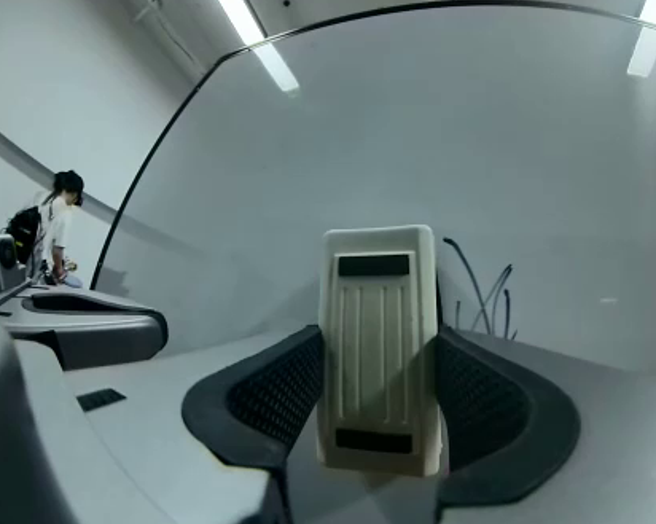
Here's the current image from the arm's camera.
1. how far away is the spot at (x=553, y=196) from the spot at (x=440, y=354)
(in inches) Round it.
4 in
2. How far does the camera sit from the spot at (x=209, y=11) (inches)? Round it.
56 in
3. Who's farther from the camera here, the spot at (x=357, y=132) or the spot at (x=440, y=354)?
The spot at (x=357, y=132)
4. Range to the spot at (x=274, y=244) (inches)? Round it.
7 in
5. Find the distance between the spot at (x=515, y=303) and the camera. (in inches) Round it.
4 in
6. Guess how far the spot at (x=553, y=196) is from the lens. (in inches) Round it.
4 in
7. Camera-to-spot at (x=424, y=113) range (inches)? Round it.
6 in
